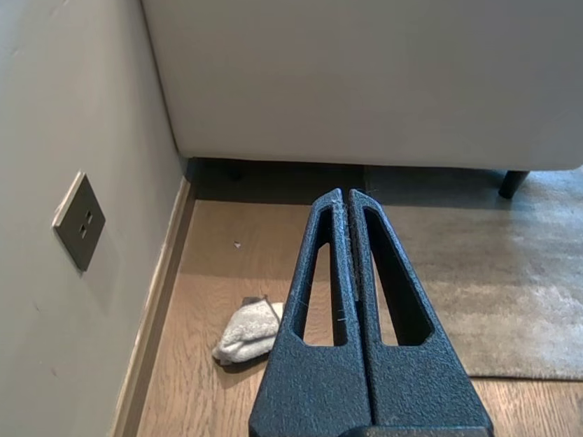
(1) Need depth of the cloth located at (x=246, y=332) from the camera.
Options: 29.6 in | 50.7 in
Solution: 29.6 in
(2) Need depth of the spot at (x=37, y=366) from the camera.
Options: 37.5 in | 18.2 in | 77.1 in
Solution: 18.2 in
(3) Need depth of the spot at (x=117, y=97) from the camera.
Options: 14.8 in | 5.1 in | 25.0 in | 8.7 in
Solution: 25.0 in
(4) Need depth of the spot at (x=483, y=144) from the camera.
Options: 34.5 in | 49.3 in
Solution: 34.5 in
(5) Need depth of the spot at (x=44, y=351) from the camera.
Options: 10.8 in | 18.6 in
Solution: 18.6 in
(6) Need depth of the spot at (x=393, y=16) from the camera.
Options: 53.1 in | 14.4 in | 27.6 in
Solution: 27.6 in
